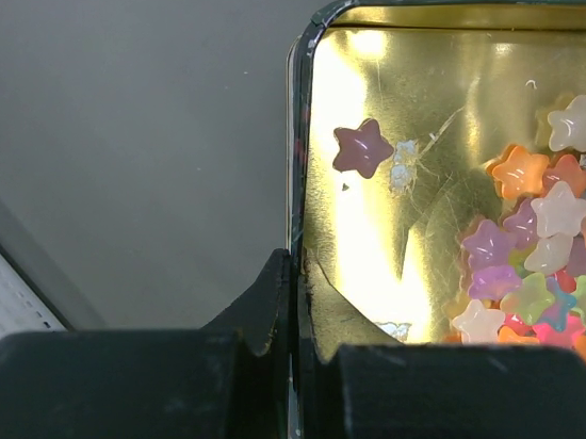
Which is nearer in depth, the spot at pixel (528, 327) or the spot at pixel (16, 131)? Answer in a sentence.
Of the spot at pixel (528, 327) and the spot at pixel (16, 131), nearest the camera position is the spot at pixel (528, 327).

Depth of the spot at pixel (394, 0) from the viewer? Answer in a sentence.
The photo places the spot at pixel (394, 0) at a depth of 136 mm.

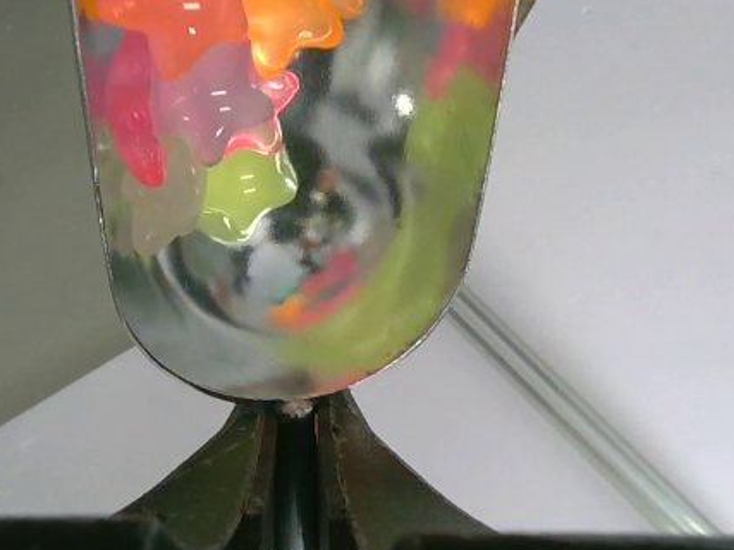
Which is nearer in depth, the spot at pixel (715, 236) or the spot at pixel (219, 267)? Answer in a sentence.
Of the spot at pixel (715, 236) and the spot at pixel (219, 267), nearest the camera position is the spot at pixel (219, 267).

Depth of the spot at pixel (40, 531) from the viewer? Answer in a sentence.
The photo places the spot at pixel (40, 531) at a depth of 32 mm.

